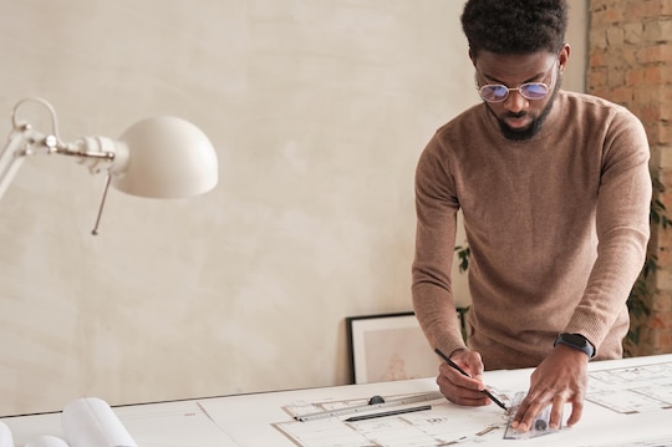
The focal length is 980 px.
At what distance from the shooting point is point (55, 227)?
12.6ft

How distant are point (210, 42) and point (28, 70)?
730 millimetres

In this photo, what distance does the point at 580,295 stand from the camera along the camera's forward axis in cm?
246

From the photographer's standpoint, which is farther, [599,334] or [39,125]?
[39,125]

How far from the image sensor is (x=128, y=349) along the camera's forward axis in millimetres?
3996

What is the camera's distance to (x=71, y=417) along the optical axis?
1703 millimetres

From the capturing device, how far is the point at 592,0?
4.57 meters

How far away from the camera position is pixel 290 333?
4.24 metres

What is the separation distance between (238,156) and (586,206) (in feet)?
6.48

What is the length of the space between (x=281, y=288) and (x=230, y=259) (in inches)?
10.3

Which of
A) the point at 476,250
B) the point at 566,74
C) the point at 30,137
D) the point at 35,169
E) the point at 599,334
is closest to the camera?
the point at 30,137

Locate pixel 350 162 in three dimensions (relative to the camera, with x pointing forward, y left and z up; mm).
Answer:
(4286, -63, 267)

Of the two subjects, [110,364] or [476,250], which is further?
[110,364]

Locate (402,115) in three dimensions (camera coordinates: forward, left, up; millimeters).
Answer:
(4354, -297, 483)

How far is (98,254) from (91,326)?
29cm

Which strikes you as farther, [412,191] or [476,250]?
[412,191]

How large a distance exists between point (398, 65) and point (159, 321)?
152cm

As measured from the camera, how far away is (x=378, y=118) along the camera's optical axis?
4317 millimetres

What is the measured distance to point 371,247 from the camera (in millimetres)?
4350

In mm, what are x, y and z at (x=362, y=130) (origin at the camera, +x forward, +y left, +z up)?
(4292, -117, 410)

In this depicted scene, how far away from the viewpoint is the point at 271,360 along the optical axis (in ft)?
13.9

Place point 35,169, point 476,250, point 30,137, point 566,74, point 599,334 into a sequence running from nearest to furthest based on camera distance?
point 30,137 < point 599,334 < point 476,250 < point 35,169 < point 566,74

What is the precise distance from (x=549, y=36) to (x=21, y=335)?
2482 millimetres
